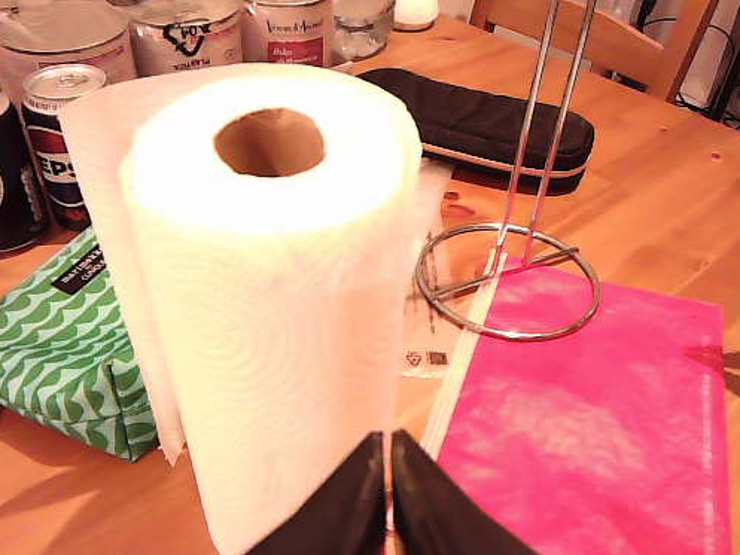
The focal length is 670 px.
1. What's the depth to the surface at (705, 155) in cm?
68.1 cm
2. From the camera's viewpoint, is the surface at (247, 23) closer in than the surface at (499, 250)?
no
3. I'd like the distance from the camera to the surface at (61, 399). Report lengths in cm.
35.1 cm
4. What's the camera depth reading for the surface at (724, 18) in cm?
124.0 cm
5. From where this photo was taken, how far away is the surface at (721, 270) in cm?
53.5 cm
